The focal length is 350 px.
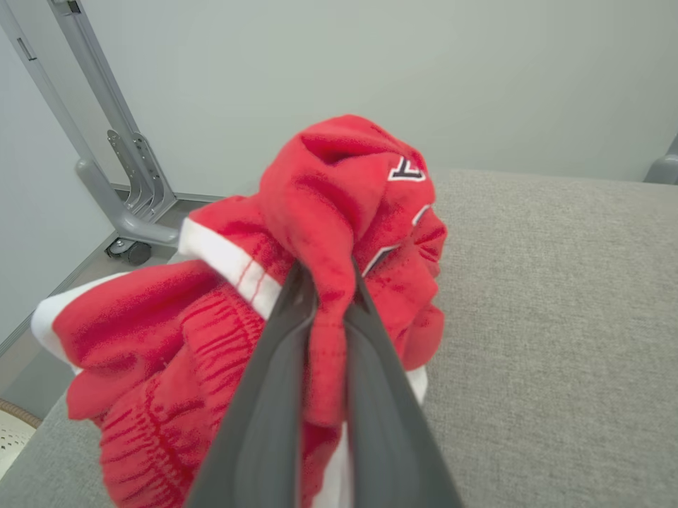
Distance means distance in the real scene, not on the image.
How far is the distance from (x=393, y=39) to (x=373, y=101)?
0.096 m

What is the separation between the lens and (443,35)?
0.473 m

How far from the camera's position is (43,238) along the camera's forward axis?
57.1 centimetres

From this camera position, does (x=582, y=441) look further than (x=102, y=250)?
No

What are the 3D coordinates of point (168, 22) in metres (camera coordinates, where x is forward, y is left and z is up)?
(0.536, 0.286, 0.391)

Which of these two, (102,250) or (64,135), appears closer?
(64,135)

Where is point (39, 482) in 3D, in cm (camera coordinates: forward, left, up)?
(15.2, 14.5, -11.2)

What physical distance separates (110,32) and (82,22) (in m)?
0.050

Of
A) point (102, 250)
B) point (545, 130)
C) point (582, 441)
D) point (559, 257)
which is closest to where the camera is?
point (582, 441)

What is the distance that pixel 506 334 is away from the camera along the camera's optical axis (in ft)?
0.586

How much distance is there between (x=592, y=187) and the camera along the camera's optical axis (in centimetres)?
26.9

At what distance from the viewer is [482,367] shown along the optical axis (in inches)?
6.60

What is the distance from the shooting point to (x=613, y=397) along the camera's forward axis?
0.503ft

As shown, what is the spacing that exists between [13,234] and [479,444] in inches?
28.31

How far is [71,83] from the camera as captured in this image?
583 mm

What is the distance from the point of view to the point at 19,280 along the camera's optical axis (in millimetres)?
542

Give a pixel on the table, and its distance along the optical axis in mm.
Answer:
(604, 317), 181 mm

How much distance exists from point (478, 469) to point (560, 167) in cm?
57.2
